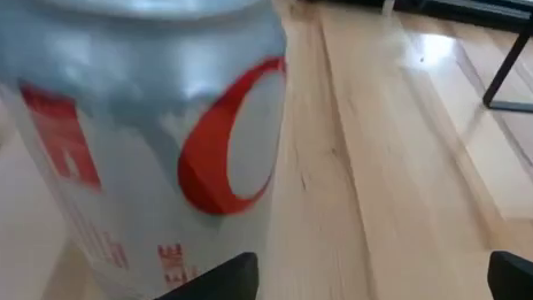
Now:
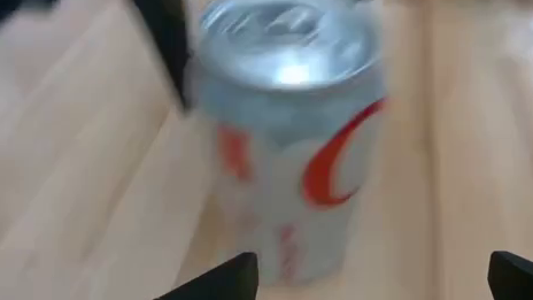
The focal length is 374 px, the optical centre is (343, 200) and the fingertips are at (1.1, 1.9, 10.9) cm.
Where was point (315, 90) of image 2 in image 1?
[181, 17]
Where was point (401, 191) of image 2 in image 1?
[318, 201]
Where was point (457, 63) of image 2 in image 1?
[357, 76]
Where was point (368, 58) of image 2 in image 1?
out of view
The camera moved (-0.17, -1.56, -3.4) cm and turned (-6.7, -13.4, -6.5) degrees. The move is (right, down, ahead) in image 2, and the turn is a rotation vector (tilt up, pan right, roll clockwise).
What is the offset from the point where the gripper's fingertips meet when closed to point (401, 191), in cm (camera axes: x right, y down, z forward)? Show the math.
Same point in image 1: (318, 201)
Lens distortion: small
Without the rotation = (318, 201) rotated by (6.7, 13.4, 6.5) degrees = (409, 159)
Parallax in y = 159 − 191 = -32 px
Pixels from centre = 159 − 200 = -41 px
Depth = (focal length × move down − pixels from centre × move ahead) ÷ parallax = (374 × (-1.56) − (-41) × (-3.4)) ÷ (-32) = (-583.44 − 139.4) ÷ (-32) = -722.84 ÷ (-32) = 22.6 cm
Right of the camera = (x − centre x) × depth ÷ focal length = (401 − 343) × 22.6 ÷ 374 = 3.5 cm
Down from the camera = (y − centre y) × depth ÷ focal length = (191 − 200) × 22.6 ÷ 374 = -0.5 cm
From the fingertips = (right, down, depth) − fingertips = (3.5, -0.5, 22.6) − (1.1, 1.9, 10.9) = (2.4, -2.4, 11.7) cm
Between the fingers? no
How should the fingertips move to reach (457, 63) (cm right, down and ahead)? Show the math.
Same point in image 1: (357, 76)
Lens distortion: small
Without the rotation = (357, 76) rotated by (6.7, 13.4, 6.5) degrees = (468, 26)
Parallax in y = 26 − 63 = -37 px
Pixels from centre = 26 − 200 = -174 px
Depth = (focal length × move down − pixels from centre × move ahead) ÷ parallax = (374 × (-1.56) − (-174) × (-3.4)) ÷ (-37) = (-583.44 − 591.6) ÷ (-37) = -1175.04 ÷ (-37) = 31.8 cm
Right of the camera = (x − centre x) × depth ÷ focal length = (457 − 343) × 31.8 ÷ 374 = 9.7 cm
Down from the camera = (y − centre y) × depth ÷ focal length = (63 − 200) × 31.8 ÷ 374 = -11.6 cm
From the fingertips = (right, down, depth) − fingertips = (9.7, -11.6, 31.8) − (1.1, 1.9, 10.9) = (8.6, -13.5, 20.9) cm
Between the fingers? no
